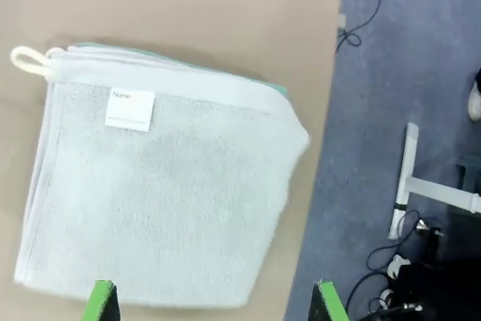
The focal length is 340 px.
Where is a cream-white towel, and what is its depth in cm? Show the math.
Location: (160, 172)
Endpoints: (140, 304), (163, 57)
Apparent span = sqrt((163 - 140)^2 + (304 - 57)^2) = 248 px
Real span ≈ 19.0 cm
Depth = focal length * real span / apparent span = 340 * 19.0 / 248 = 26.0 cm
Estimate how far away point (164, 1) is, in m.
0.247
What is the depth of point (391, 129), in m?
1.293
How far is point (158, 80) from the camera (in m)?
0.233
